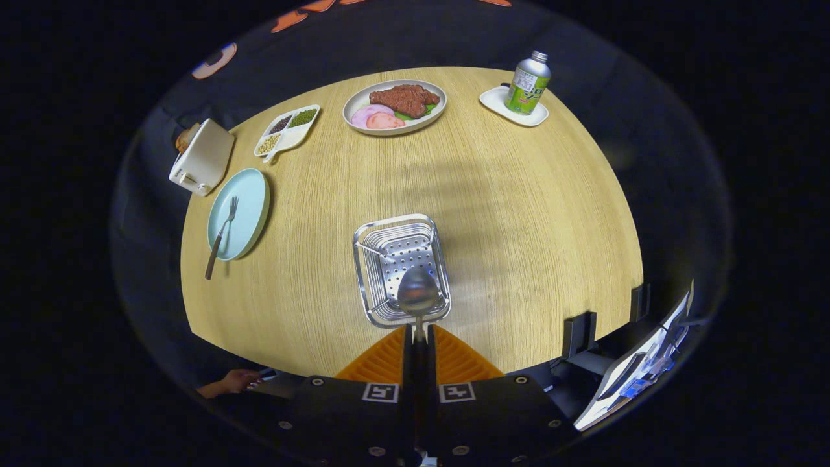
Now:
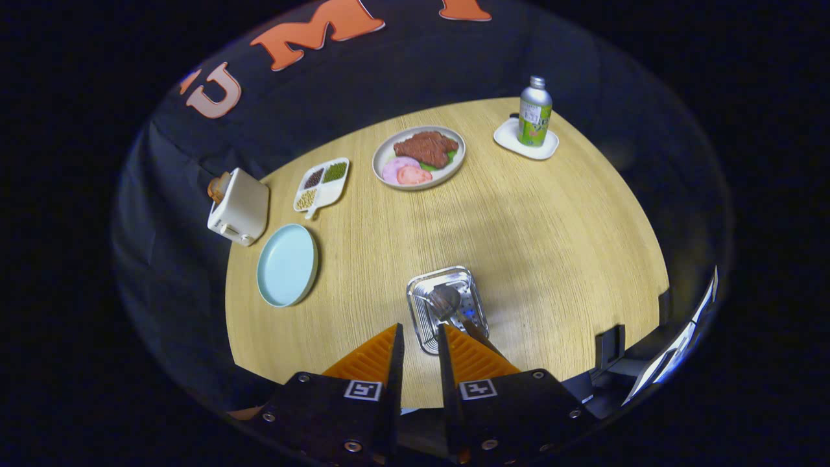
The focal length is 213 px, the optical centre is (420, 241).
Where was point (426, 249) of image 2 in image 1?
[387, 197]
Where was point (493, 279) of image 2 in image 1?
[460, 242]
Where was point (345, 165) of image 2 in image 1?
[315, 111]
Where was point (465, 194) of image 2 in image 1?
[439, 145]
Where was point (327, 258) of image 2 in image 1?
[279, 204]
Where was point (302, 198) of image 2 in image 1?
[264, 143]
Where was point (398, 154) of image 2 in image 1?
[373, 102]
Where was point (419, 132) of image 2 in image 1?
[400, 85]
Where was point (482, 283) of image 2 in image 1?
[447, 244]
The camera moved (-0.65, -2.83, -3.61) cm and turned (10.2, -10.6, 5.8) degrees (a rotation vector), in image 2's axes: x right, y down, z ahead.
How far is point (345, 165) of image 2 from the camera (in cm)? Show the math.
Same point in image 1: (315, 111)
Lens distortion: too large to triangulate
Depth by eye ~ 47.6 cm
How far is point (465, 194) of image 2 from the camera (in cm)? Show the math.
Same point in image 1: (439, 145)
Lens distortion: too large to triangulate
Depth by eye ~ 36.2 cm
